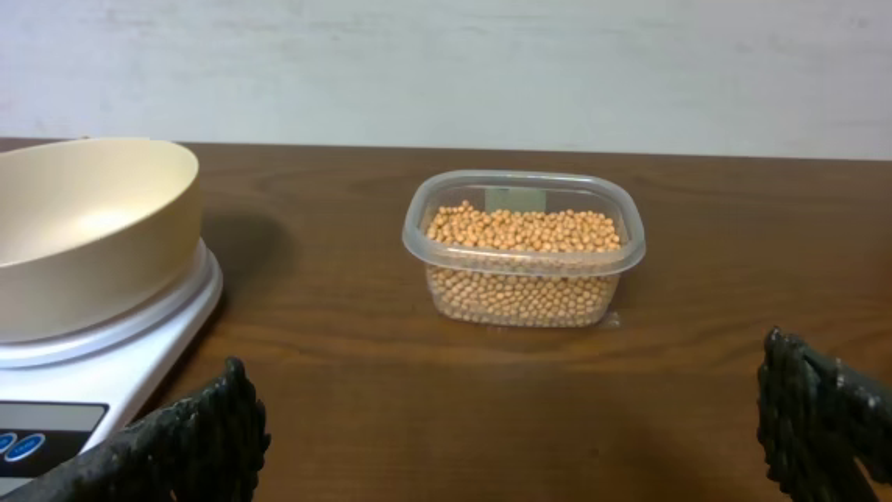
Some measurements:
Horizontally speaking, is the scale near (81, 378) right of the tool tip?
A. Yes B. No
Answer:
B
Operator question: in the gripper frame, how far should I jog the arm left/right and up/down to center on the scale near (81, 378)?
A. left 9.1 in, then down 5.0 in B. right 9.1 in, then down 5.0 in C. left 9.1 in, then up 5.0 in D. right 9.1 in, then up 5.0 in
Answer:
A
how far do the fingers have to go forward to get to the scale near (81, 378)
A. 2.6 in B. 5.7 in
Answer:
B
